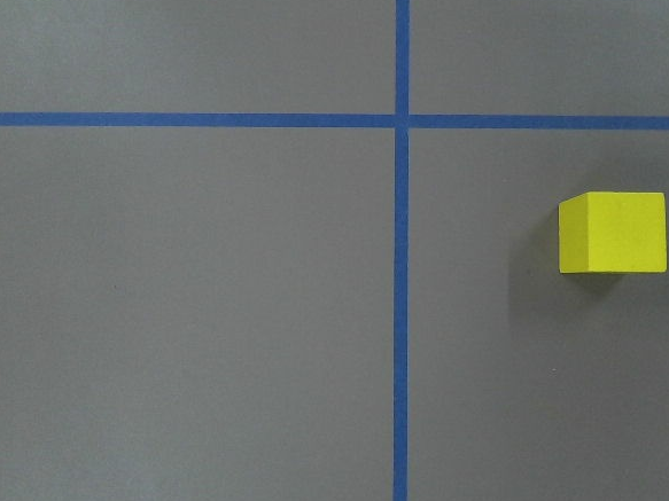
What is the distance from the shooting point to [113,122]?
0.392m

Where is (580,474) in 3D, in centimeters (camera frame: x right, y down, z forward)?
(17.5, 15.9, 37.2)

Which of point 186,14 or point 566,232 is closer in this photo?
point 566,232

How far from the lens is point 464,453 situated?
375 millimetres

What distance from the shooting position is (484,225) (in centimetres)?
38.2

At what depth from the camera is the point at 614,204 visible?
331mm

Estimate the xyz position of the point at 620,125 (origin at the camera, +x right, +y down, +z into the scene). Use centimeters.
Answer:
(20.7, -9.1, 38.3)

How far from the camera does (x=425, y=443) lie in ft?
1.233

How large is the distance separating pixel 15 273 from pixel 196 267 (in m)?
0.130

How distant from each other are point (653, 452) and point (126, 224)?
41.1 centimetres

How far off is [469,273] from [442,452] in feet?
0.424

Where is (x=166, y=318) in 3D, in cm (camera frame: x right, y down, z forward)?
(-12.0, 4.9, 38.4)

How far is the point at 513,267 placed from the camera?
1.247 feet

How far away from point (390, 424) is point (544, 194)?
0.653ft

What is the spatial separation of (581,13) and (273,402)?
0.360 meters

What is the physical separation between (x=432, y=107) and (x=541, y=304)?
0.163 metres

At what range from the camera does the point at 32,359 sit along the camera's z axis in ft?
1.256

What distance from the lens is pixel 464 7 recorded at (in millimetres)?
390

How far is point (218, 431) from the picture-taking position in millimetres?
379
